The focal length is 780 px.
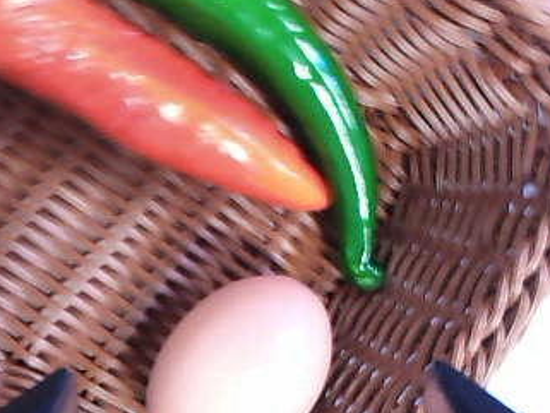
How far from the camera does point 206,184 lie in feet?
0.809

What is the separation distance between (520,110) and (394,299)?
6.7 cm

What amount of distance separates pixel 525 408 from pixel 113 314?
0.476 feet

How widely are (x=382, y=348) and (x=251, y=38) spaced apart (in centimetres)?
9.8

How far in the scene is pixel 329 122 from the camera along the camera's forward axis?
0.230m

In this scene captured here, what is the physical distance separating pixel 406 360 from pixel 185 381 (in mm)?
62

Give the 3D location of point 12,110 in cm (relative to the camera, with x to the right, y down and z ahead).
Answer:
(-8.0, -2.9, 23.6)

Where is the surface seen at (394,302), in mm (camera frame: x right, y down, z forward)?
(36, 29, 238)

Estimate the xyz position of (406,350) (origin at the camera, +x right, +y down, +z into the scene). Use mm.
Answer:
(37, 41, 220)

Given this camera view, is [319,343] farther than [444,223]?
No

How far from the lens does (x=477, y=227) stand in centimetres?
23.0

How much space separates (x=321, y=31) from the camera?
0.795 ft

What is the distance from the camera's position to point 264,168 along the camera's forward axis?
0.227m

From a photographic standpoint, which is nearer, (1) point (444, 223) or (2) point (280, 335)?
(2) point (280, 335)

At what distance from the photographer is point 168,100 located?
0.215 meters

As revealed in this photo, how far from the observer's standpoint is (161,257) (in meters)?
0.245

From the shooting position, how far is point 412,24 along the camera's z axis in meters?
0.227

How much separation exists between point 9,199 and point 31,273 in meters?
0.023

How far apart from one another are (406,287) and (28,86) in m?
0.124

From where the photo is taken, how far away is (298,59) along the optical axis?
225 mm

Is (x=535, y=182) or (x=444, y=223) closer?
(x=535, y=182)
